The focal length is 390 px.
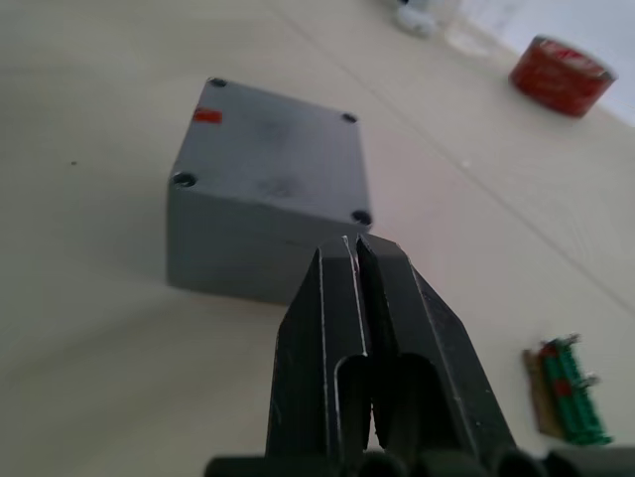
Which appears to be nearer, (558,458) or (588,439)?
(558,458)

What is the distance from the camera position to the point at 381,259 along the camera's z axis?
77 millimetres

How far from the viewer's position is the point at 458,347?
2.56 inches

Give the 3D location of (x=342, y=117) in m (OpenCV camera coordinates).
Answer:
(0.013, -0.061, 0.200)

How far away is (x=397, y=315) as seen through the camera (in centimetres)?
6.5

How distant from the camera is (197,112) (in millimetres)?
163

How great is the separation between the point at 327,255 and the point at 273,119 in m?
0.12

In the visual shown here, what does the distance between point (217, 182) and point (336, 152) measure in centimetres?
6.0

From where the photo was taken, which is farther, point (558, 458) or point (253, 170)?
point (253, 170)

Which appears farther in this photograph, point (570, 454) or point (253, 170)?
point (253, 170)

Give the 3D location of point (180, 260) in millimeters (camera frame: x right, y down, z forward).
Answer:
(-56, 10, 159)

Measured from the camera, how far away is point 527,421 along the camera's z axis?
0.19 m

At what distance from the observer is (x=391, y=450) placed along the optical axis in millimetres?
67

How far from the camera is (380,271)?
0.240ft

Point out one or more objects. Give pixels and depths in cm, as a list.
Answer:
- lid [273, 149]: 16.0 cm

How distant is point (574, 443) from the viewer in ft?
0.59

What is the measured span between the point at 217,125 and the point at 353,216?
0.224ft
